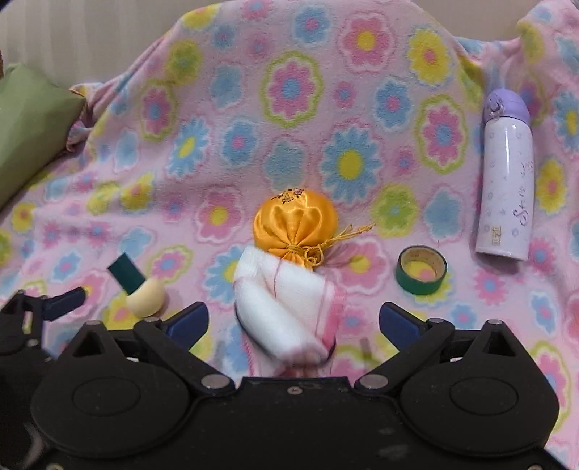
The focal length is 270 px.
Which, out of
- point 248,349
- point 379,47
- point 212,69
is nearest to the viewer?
point 248,349

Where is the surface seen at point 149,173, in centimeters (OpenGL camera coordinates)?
(-18.5, 8.2, -29.9)

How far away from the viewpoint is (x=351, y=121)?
25.0 centimetres

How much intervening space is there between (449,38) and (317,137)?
201 mm

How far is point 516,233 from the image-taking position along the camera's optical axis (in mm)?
195

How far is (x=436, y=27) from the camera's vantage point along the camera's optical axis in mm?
194

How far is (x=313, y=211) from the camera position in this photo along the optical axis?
23.4cm

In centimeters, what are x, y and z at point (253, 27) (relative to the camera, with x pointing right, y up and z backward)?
(-4.7, 23.2, -22.8)

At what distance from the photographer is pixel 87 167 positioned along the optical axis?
32.8cm

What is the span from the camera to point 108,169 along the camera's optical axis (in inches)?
12.42

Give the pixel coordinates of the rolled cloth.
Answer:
(285, 307)

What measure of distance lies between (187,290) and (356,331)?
0.152 metres

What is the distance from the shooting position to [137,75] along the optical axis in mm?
259

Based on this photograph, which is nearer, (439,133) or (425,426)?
(425,426)

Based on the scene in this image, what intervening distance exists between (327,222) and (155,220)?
0.676 ft

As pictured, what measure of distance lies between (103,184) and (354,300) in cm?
35.4

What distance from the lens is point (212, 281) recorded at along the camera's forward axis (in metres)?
0.240

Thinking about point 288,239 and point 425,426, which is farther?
point 288,239
